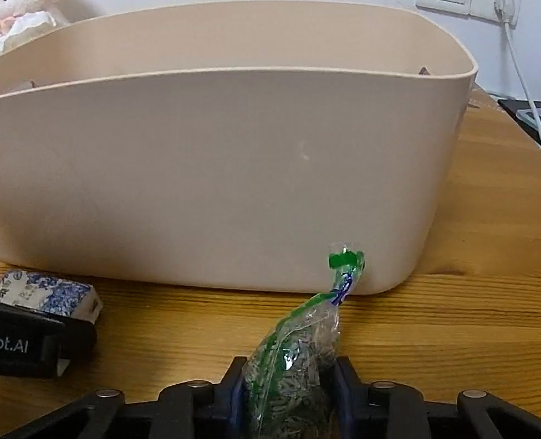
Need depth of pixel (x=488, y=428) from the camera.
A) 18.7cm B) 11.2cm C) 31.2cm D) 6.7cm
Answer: D)
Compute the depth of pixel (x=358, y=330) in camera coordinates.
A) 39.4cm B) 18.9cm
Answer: B)
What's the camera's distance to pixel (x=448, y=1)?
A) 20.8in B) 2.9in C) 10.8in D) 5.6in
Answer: A)
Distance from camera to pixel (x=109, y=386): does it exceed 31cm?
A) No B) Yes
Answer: A)
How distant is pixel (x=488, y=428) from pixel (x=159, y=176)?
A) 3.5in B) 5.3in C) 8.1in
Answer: B)
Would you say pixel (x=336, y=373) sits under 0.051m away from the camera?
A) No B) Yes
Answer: A)
